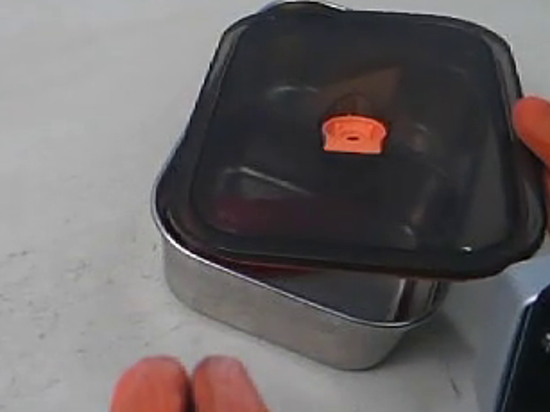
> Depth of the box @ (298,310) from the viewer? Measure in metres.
It's about 0.418 m away.
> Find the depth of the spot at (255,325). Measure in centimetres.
44.4 cm.
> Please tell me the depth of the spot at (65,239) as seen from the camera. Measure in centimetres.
47.8 cm or so.
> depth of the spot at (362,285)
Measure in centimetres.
About 41.8 cm.
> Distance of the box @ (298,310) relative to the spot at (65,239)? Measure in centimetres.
Looks like 14.3 cm.
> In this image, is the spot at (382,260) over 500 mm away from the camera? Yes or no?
no
